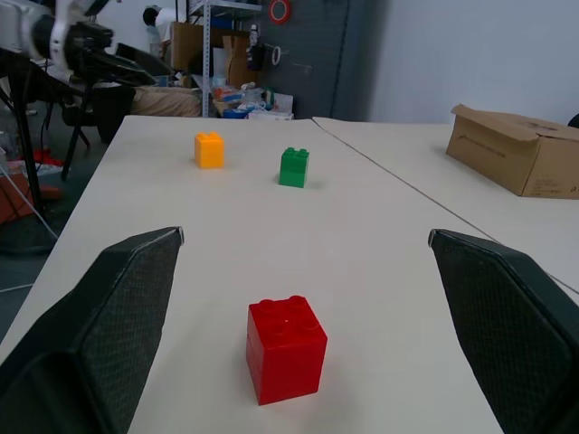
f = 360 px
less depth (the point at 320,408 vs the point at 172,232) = the point at 172,232
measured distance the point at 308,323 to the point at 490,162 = 50.0 cm
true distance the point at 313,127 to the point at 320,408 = 64.0 cm
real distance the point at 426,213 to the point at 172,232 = 36.0 cm
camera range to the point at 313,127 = 74.8 cm
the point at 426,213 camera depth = 40.0 cm
